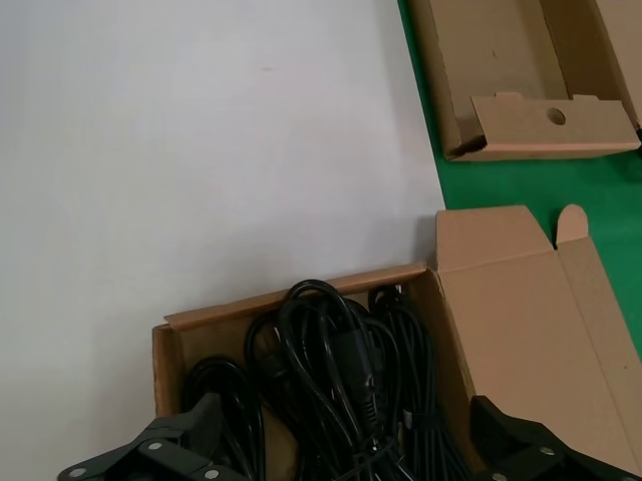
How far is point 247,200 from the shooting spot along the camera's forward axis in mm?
313

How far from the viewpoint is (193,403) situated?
25.3cm

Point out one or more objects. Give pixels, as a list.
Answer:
- cables (336, 372)

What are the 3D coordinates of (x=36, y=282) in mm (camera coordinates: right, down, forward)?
(-196, 27, 266)

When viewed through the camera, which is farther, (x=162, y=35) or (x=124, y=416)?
(x=162, y=35)

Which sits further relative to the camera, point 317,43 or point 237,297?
point 317,43

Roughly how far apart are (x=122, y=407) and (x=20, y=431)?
0.059 metres

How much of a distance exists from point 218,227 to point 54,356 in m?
0.138

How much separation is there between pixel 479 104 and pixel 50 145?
341 millimetres

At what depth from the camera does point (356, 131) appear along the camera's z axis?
1.149 ft

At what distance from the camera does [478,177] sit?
37.8cm

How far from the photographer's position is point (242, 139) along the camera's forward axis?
32.3cm

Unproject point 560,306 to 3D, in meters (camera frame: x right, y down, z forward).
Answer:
(0.217, 0.058, 0.357)

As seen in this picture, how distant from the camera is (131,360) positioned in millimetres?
268

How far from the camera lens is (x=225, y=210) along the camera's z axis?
30.7 cm

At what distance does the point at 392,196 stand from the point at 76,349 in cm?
26.6

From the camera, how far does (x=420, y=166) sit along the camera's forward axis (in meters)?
0.358

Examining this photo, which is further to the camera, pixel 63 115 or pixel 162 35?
pixel 162 35
